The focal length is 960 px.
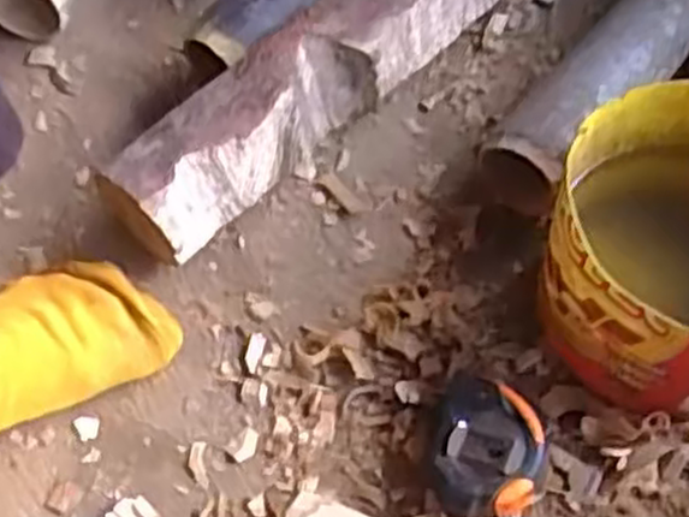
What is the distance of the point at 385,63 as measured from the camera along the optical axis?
583 mm

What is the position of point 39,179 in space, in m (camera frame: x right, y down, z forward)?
(-0.195, -0.050, 0.618)

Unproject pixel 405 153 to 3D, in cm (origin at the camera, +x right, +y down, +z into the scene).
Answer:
(3.8, -6.5, 60.8)

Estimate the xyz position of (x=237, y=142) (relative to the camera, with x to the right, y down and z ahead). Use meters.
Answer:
(-0.060, -0.065, 0.546)

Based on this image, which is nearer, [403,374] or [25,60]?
[403,374]

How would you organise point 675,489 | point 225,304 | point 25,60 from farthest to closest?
point 25,60, point 225,304, point 675,489

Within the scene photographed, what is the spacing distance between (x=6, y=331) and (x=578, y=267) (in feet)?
0.973

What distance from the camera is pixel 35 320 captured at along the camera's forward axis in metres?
0.520

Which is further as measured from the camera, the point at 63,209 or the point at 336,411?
the point at 63,209

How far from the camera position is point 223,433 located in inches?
20.66

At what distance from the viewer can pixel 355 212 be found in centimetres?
58.9

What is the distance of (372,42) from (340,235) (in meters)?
0.114

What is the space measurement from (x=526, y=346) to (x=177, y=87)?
11.51 inches

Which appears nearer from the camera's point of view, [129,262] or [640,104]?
[640,104]

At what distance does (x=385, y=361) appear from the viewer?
53.4 centimetres

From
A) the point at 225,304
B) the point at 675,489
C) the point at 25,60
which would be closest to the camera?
the point at 675,489

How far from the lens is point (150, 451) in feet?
1.717

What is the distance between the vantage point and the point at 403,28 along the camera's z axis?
1.907 feet

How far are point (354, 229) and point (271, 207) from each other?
0.055m

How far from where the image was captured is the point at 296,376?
1.766ft

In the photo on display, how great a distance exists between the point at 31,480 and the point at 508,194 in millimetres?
322

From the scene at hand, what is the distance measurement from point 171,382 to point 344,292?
11.2 centimetres

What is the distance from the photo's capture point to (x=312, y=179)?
603mm
